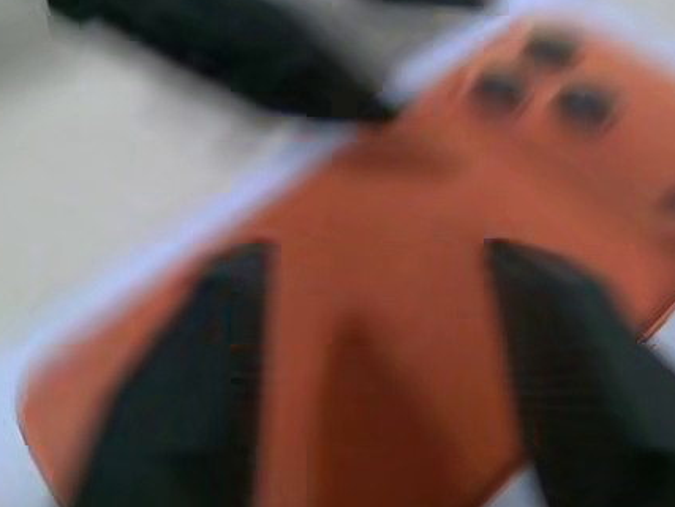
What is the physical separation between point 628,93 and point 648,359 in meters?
0.11

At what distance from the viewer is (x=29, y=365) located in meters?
0.14

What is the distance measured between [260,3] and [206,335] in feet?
0.26

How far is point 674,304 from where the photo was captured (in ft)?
0.43

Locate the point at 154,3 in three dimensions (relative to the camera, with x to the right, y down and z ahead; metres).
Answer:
(-0.039, -0.053, 0.128)

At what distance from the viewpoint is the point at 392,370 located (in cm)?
10.0

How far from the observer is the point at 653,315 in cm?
12.5

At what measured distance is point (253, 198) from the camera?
0.14m

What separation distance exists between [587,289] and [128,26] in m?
0.11

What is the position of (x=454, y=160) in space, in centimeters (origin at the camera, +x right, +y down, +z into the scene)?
(2.8, -2.2, 14.7)

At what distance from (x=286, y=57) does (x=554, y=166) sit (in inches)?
2.62

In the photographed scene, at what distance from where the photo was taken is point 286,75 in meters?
0.13

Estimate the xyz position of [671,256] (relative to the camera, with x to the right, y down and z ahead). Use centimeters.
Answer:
(7.0, 0.1, 13.3)

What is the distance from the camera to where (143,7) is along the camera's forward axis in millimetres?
130

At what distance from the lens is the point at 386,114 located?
144mm

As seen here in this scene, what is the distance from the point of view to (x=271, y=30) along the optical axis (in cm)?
12.6
